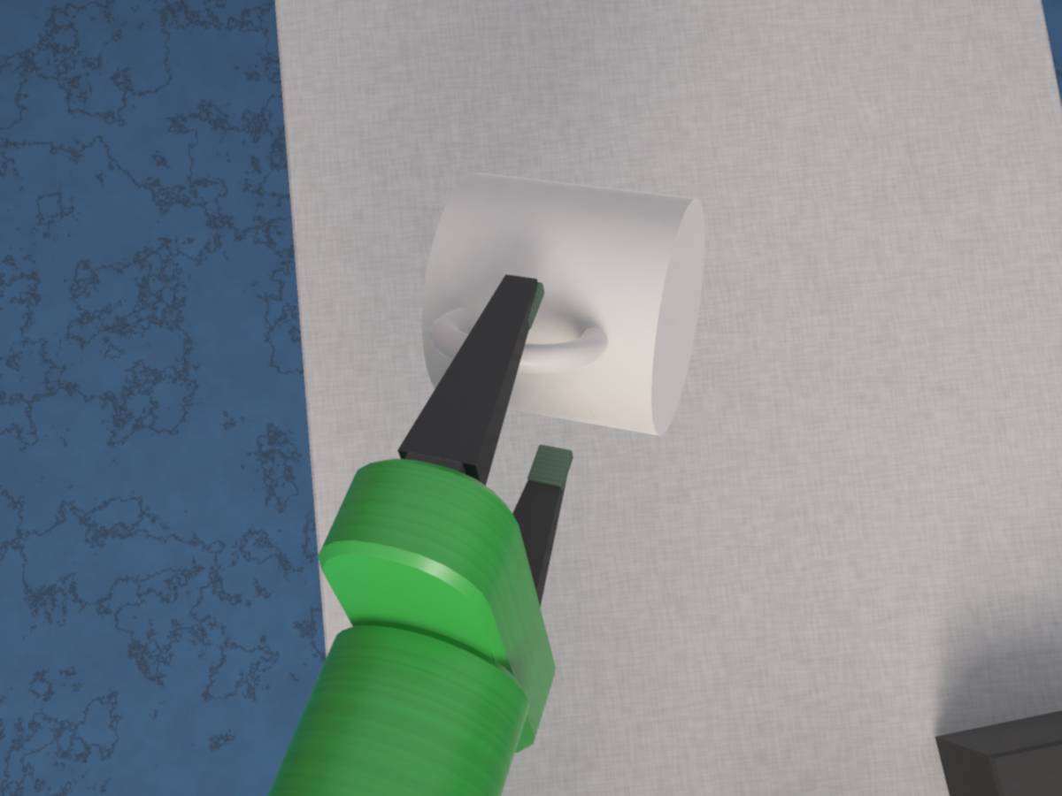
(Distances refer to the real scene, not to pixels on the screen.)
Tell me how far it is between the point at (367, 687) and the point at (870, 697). 50.1 centimetres.
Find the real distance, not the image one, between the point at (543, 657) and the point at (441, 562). 9.9 centimetres.
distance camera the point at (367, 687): 33.2 centimetres.
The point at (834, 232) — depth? 79.6 centimetres.
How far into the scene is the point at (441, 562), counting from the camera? 31.1 centimetres.
